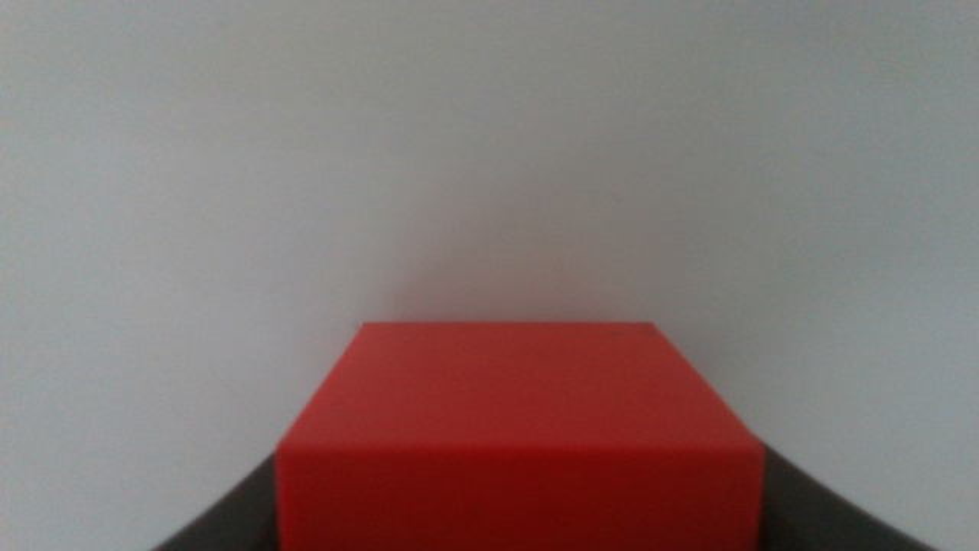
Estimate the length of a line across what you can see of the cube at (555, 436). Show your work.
Real span ~ 5.7 cm
Edges: (285, 436), (754, 436)
Span in the image = 754 - 285 = 469 px
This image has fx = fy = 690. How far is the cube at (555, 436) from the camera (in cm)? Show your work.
Distance from the camera = focal length * real span / span in the image = 690 * 5.7 / 469 = 8.4 cm
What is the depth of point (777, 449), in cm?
14.3
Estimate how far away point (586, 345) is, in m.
0.128
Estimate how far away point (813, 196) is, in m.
0.139
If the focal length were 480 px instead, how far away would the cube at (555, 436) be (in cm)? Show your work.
Distance from the camera = focal length * real span / span in the image = 480 * 5.7 / 469 = 5.8 cm
